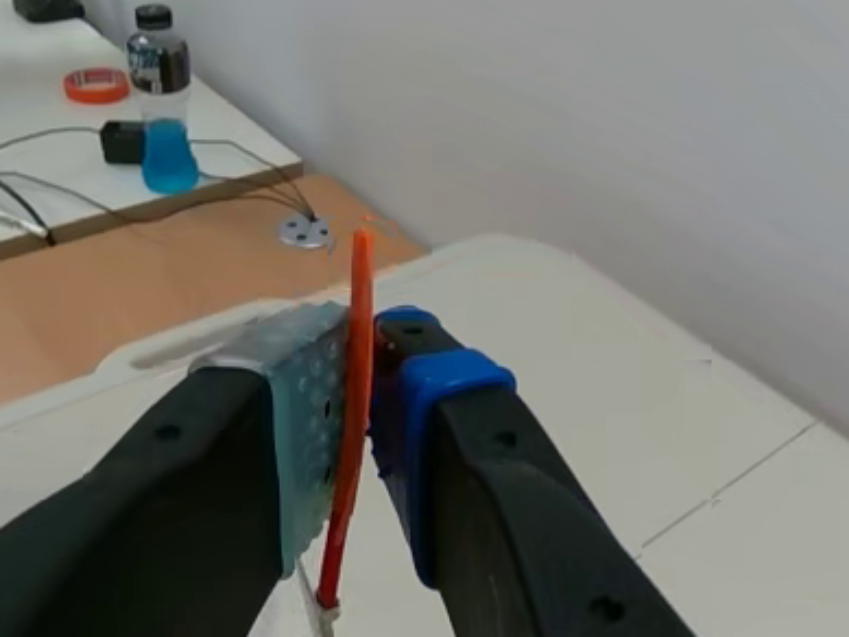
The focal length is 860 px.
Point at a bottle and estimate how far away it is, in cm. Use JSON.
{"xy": [158, 53], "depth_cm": 95.8}
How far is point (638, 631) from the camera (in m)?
0.06
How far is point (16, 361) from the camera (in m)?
0.82
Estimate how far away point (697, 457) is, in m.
0.51
